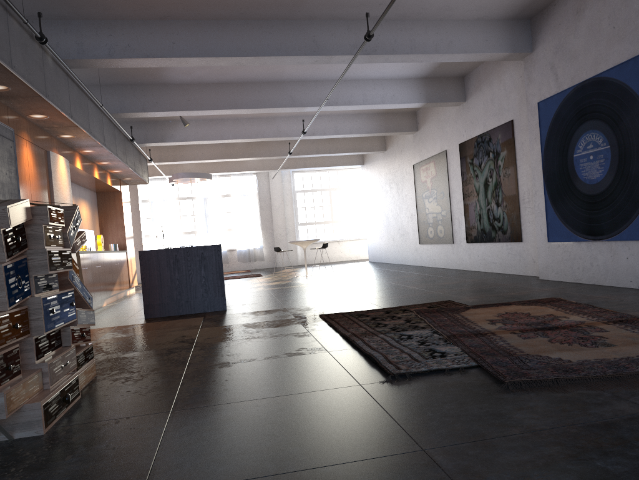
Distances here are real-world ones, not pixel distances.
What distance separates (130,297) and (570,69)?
9.61 metres

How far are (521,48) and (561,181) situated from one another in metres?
2.16

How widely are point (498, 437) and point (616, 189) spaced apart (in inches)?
217

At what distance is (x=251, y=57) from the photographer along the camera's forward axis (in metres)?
7.58

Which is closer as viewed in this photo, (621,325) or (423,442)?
(423,442)

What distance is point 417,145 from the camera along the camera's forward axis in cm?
1422

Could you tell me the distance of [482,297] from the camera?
707cm

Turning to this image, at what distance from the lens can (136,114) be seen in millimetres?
10109

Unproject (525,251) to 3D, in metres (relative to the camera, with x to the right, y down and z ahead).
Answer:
(3.14, -0.01, 9.52)

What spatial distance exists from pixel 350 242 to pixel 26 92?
1724cm

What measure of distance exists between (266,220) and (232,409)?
1898 cm

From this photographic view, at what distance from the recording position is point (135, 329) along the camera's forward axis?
6.79m

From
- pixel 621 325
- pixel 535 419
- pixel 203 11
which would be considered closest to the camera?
pixel 535 419

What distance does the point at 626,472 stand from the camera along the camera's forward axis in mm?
1917

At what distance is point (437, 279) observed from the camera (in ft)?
33.8

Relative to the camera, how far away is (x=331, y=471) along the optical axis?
6.97 feet

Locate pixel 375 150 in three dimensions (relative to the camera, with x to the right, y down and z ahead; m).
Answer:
(0.98, -3.10, 16.88)

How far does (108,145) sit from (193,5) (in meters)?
3.50

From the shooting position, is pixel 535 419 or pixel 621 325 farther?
pixel 621 325

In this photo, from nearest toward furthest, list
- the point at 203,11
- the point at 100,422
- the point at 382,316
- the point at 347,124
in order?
the point at 100,422
the point at 382,316
the point at 203,11
the point at 347,124

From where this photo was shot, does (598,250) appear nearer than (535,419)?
No

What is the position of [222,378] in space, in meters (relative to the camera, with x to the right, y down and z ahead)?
(-0.83, 0.87, 3.81)

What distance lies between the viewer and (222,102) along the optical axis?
10281 mm
